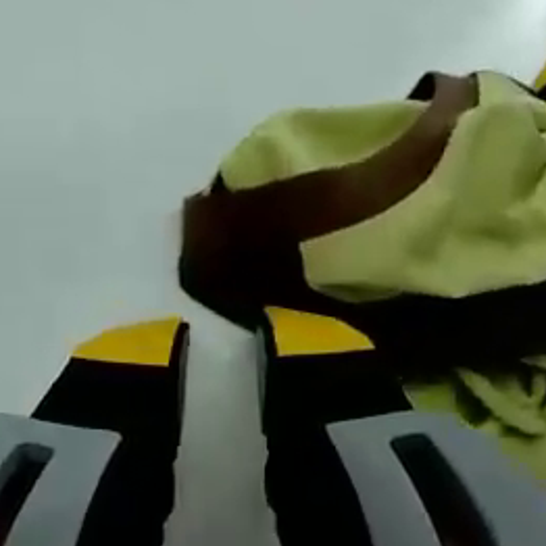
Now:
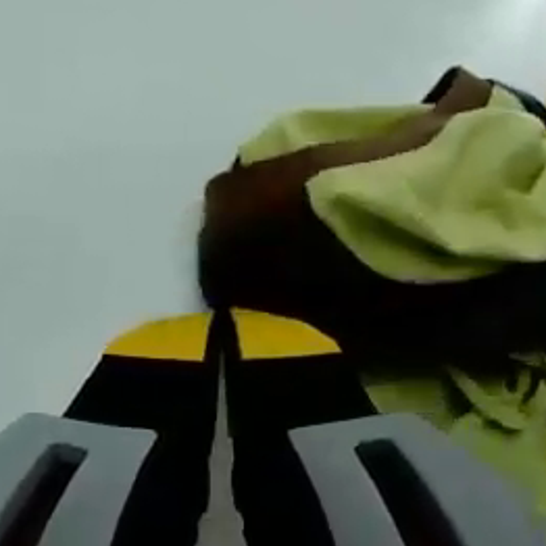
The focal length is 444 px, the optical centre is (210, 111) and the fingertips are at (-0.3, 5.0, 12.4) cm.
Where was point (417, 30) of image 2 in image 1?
[425, 28]
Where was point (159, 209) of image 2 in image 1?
[148, 207]
